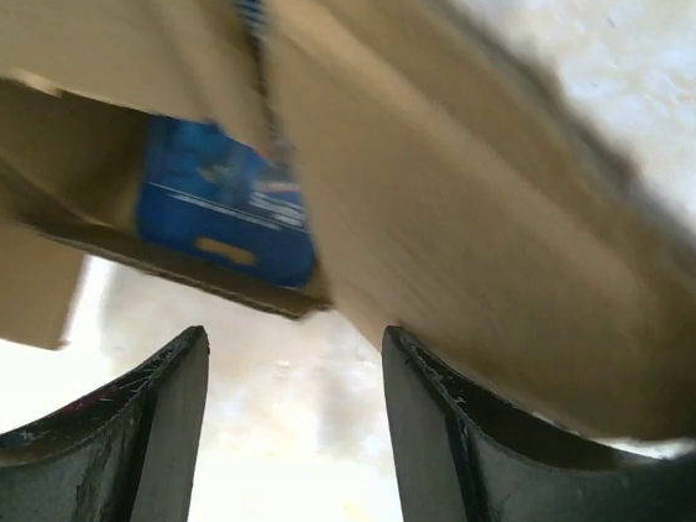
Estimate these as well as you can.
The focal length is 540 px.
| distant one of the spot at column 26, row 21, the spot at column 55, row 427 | spot at column 26, row 21 |
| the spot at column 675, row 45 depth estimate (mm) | 298 |
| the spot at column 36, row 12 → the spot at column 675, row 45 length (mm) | 315 |
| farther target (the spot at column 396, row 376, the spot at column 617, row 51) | spot at column 617, row 51 |
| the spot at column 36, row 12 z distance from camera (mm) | 102 |
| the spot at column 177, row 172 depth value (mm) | 278 |
